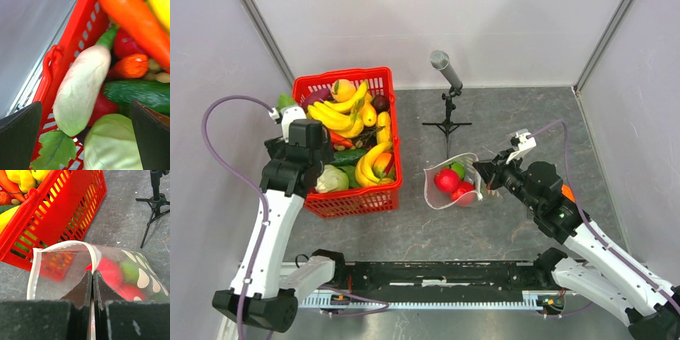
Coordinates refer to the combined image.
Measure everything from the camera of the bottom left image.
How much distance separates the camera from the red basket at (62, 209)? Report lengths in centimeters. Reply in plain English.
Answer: From the viewpoint of this photo, the red basket at (62, 209) is 38.2 centimeters away.
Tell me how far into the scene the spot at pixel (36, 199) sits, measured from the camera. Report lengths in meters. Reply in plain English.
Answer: The distance from the camera to the spot at pixel (36, 199) is 0.307 meters.
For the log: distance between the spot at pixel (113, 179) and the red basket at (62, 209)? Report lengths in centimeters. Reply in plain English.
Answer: Measured in 3D, the distance from the spot at pixel (113, 179) to the red basket at (62, 209) is 33.2 centimeters.
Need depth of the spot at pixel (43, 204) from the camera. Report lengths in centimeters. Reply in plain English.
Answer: Along the camera's viewing axis, the spot at pixel (43, 204) is 32.9 centimeters out.
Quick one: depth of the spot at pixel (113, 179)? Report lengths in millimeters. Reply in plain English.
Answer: The depth of the spot at pixel (113, 179) is 599 millimeters.
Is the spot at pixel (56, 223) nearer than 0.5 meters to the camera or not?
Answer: yes
